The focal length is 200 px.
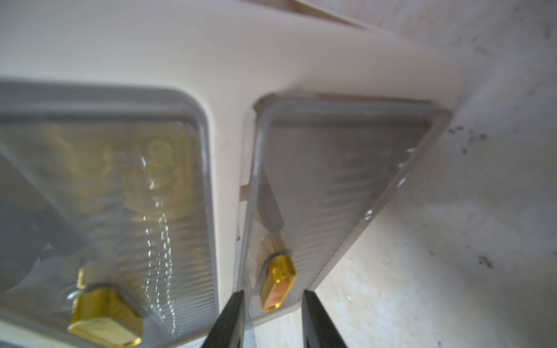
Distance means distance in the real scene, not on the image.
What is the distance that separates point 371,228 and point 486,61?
0.266 feet

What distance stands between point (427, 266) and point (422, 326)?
0.099 feet

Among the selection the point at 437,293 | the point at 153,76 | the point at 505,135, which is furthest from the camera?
the point at 437,293

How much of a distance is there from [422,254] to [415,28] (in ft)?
0.300

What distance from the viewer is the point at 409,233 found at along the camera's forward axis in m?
0.094

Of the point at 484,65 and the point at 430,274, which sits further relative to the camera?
the point at 430,274

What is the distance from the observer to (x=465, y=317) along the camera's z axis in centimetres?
7.6

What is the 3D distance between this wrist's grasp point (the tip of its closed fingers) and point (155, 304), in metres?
0.056

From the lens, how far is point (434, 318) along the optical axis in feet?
0.287

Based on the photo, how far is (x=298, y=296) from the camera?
132 millimetres

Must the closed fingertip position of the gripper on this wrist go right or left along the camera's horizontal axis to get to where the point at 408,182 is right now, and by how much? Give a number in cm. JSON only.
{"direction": "right", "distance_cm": 6.2}

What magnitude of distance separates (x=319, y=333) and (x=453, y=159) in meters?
0.078

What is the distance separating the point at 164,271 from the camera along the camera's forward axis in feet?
0.246

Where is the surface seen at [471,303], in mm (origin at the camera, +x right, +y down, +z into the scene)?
(75, 42, 74)

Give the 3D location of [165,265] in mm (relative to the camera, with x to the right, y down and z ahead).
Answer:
(-41, 28, 73)

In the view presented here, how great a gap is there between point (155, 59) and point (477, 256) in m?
0.114

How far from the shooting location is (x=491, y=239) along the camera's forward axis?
0.067m

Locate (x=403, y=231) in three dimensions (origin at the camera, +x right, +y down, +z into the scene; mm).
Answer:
(63, 22, 96)

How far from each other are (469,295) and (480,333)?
1.3 cm

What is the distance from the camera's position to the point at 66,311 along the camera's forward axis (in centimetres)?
7.4

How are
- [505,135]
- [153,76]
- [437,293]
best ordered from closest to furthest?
[153,76]
[505,135]
[437,293]

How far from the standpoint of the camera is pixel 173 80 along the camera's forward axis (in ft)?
0.135

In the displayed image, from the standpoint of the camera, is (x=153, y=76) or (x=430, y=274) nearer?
(x=153, y=76)

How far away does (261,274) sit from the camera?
95mm

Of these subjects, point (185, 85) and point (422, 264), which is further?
point (422, 264)

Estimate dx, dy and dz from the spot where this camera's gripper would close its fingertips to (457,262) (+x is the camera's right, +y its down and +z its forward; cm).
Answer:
(7.2, -2.2, -1.8)
